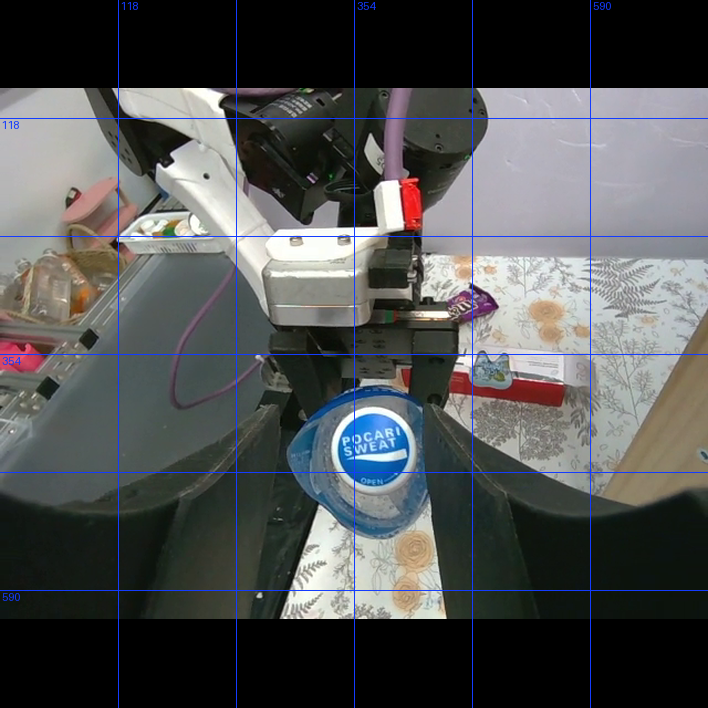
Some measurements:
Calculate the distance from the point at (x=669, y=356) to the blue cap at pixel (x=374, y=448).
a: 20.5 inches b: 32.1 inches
a
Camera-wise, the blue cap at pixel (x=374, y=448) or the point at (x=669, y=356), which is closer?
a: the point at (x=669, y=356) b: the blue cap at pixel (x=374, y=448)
b
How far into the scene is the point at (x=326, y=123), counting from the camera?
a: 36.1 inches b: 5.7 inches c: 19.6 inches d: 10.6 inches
d
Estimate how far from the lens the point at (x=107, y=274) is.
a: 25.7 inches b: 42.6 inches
b
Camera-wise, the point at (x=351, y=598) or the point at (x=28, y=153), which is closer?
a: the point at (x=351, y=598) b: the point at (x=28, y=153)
a
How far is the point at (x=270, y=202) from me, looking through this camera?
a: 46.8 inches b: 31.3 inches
b
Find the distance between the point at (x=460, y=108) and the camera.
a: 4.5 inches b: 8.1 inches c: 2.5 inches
b
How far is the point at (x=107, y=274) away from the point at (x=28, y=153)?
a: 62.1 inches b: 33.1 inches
a
